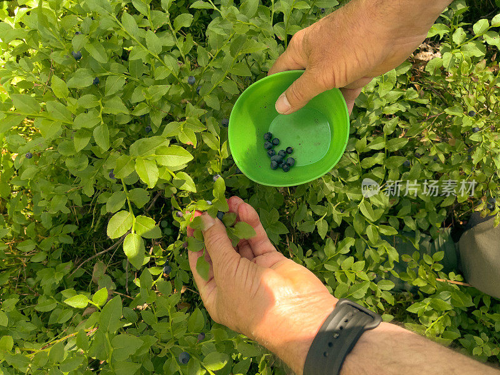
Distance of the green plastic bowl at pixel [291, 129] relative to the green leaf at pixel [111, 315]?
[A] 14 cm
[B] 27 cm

B

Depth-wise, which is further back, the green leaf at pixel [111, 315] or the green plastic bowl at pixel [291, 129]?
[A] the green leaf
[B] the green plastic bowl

B

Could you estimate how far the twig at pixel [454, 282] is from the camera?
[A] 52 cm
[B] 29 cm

A

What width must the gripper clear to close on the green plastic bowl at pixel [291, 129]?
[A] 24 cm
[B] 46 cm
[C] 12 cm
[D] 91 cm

C

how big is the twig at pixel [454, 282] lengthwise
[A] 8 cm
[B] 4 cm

B

